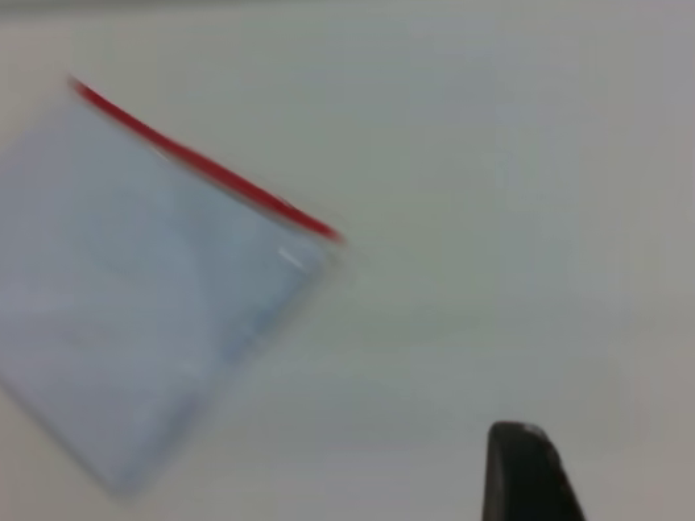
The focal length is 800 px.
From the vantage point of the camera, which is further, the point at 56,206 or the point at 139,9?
the point at 139,9

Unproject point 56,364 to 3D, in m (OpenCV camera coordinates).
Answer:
(-0.166, 0.059, 0.454)

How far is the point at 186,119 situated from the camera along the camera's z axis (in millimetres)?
546

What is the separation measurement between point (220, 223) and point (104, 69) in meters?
0.17

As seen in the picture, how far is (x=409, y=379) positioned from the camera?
433mm

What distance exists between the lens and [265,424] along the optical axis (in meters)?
0.43

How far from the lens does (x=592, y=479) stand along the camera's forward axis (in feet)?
1.31

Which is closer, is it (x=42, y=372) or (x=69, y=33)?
(x=42, y=372)

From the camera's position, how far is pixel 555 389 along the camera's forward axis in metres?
0.42

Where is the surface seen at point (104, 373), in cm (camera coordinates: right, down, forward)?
(-13.6, 6.4, 44.8)

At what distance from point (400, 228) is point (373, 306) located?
0.181 ft

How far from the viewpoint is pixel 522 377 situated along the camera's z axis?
42.8 cm

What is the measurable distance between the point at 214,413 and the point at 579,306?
208mm

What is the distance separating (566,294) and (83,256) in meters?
0.29

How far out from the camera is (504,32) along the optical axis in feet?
1.85

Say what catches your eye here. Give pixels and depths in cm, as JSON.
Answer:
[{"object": "bag", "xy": [115, 305], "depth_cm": 47.2}]

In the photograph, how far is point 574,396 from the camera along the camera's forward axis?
421 mm

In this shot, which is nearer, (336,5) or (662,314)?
(662,314)
